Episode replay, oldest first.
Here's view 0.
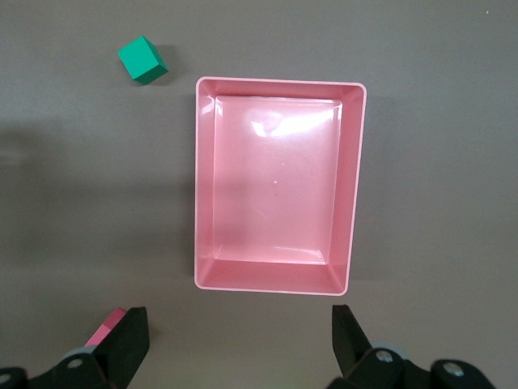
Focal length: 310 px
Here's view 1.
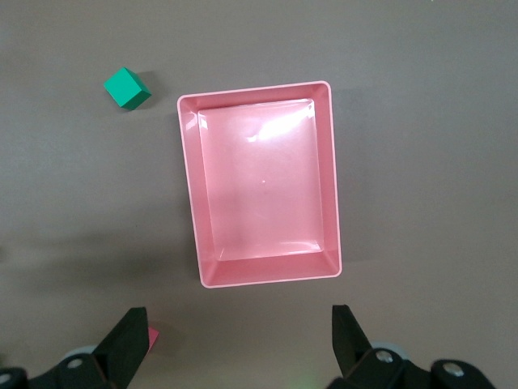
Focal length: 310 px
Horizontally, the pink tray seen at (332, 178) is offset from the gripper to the right.
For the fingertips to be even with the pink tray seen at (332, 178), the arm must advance 36.1 centimetres.
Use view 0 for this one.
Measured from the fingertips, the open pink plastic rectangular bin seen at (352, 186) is 35.3 centimetres away.
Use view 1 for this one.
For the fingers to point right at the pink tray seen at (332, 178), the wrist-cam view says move up.
